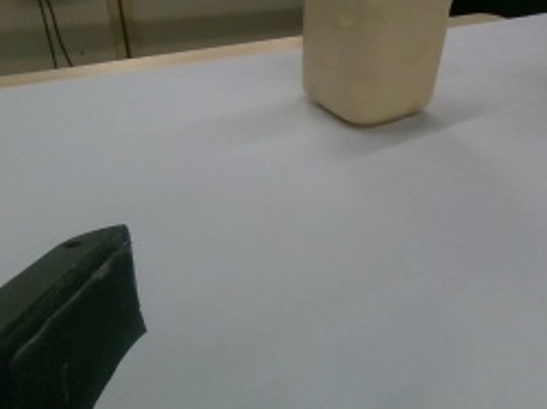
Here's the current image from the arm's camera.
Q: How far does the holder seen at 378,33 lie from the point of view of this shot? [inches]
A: 11.5
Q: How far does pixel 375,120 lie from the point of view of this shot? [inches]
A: 13.1
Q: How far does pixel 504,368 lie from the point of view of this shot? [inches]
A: 6.9
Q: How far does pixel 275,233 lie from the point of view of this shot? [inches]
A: 9.5
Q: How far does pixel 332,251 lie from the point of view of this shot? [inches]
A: 9.1
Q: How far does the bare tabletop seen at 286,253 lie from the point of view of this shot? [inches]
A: 9.0
